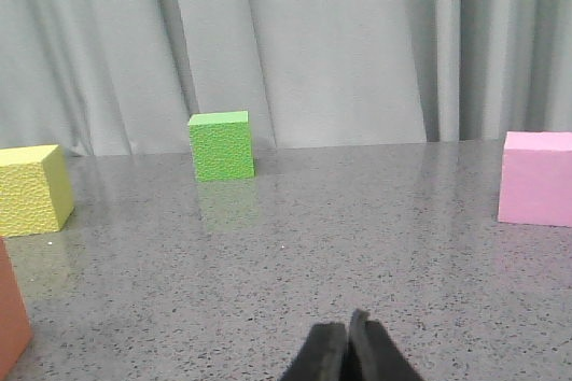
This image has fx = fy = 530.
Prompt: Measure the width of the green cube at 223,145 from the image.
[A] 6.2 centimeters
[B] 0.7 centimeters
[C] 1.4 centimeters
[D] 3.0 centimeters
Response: [A]

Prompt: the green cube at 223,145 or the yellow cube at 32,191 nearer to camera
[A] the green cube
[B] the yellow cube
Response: [B]

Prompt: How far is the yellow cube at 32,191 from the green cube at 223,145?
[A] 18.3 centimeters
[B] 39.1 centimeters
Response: [A]

